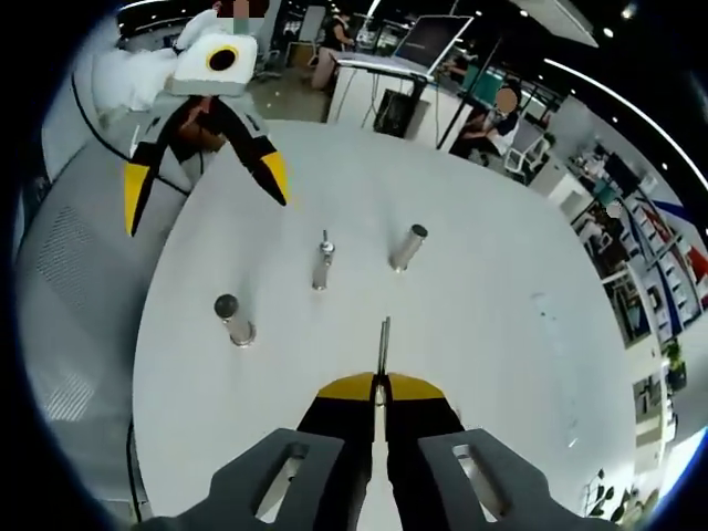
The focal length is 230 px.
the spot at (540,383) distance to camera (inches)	10.1
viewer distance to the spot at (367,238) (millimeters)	307
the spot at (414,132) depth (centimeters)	180.4
